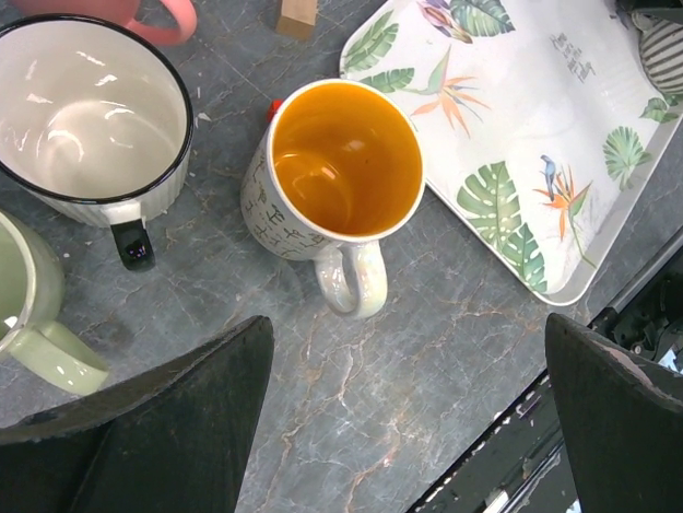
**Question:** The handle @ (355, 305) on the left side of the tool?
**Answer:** Yes.

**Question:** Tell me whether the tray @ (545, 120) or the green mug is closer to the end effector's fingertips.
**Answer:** The green mug, it's closer.

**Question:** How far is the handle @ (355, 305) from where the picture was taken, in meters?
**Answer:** Maybe 0.27m.

